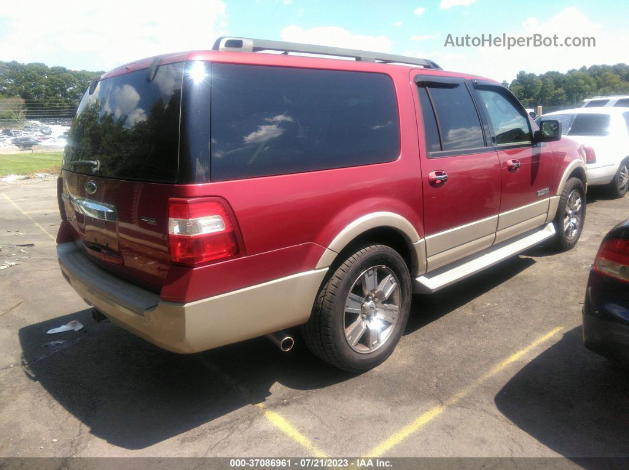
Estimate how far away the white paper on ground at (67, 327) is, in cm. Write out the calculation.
Opposite edges: (47, 334), (79, 321)
Physical size ≈ 29.4 cm
Apparent size = √((79 − 47)² + (334 − 321)²) = 35 px
Focal length ≈ 480 px
Depth = focal length × physical size / apparent size = 480 × 29.4 / 35 = 403.2 cm
